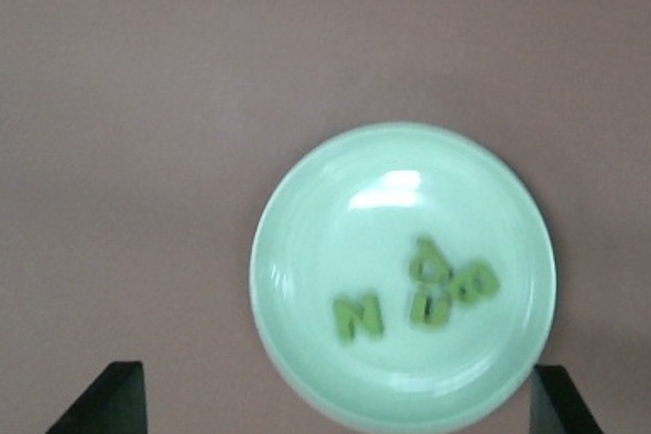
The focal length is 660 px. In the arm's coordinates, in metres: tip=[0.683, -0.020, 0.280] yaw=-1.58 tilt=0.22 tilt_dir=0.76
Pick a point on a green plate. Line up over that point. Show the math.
Green plate: pixel (382, 188)
Where the gripper would land: (431, 275)
Error right in the image ≈ -0.032 m
Error up in the image ≈ 0.060 m
Image right, in the arm's axes = (cos(yaw), sin(yaw)) = (cos(-1.58), sin(-1.58)) = (-0.009, -1.000)
Image up, in the arm's axes = (-sin(yaw), cos(yaw)) = (1.000, -0.009)
Move = error right · image right + error up · image up = -0.032 · (-0.009, -1.000) + 0.060 · (1.000, -0.009) = (0.060, 0.031) m
Target = tip + move = (0.683, -0.020) + (0.060, 0.031) = (0.743, 0.011) m
Distance to move = √(0.060² + 0.031²) = 0.068 m
Lined up already (within 0.02 m)? 0.068 ≥ 0.02, so no
